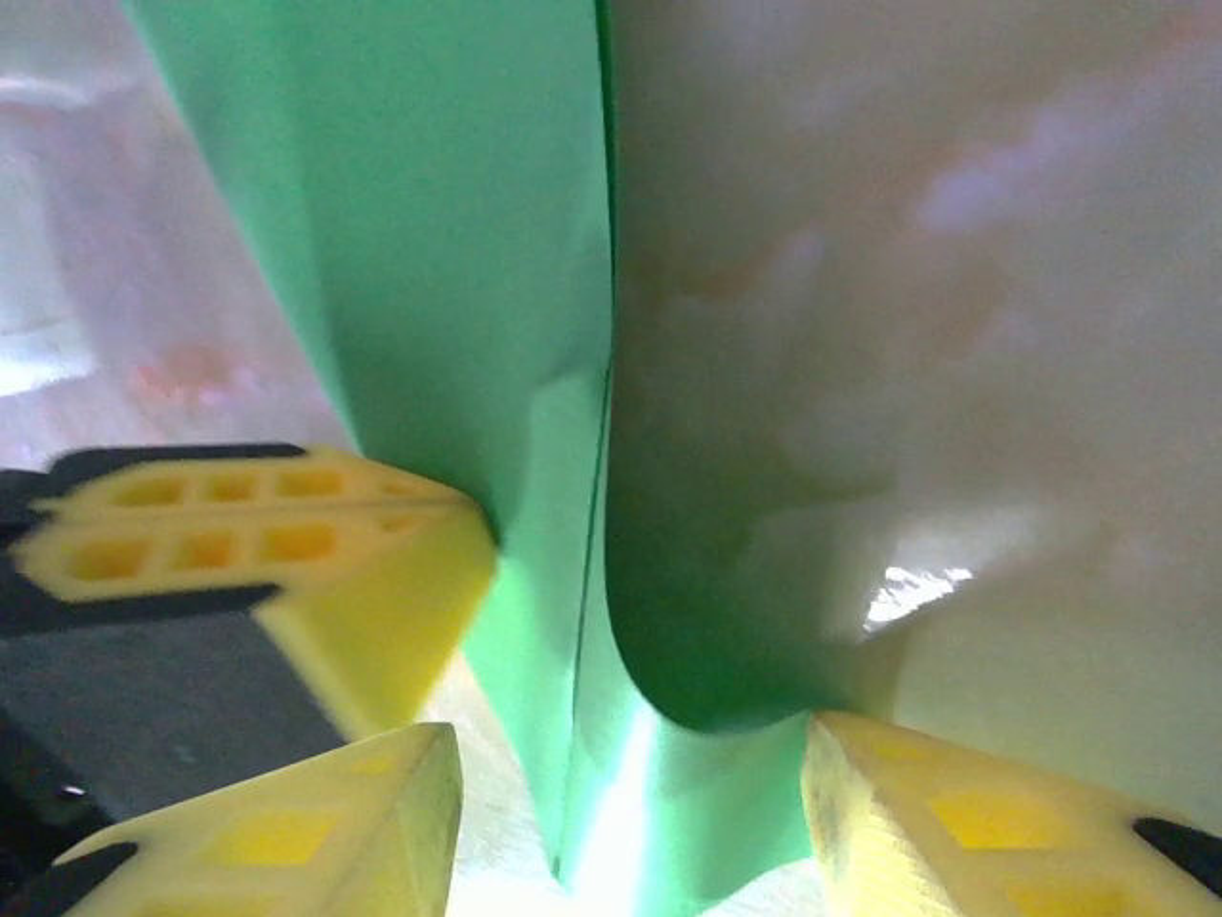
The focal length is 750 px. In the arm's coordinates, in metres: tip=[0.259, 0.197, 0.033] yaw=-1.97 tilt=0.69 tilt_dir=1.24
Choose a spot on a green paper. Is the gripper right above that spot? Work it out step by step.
Green paper: pixel (405, 151)
Where the gripper would land: (721, 659)
Offset right in the image: about -0.053 m
Offset up in the image: about 0.067 m
Image right, in the arm's axes = (cos(yaw), sin(yaw)) = (cos(-1.97), sin(-1.97)) = (-0.389, -0.921)
Image up, in the arm's axes = (-sin(yaw), cos(yaw)) = (0.921, -0.389)
Move = offset right * image right + offset up * image up = -0.053 * (-0.389, -0.921) + 0.067 * (0.921, -0.389) = (0.082, 0.023) m
New position = tip + move = (0.259, 0.197) + (0.082, 0.023) = (0.341, 0.220) m
Length of the move = sqrt(0.082^2 + 0.023^2) = 0.085 m
Lined up (within 0.02 m)? 0.085 >= 0.02, so no
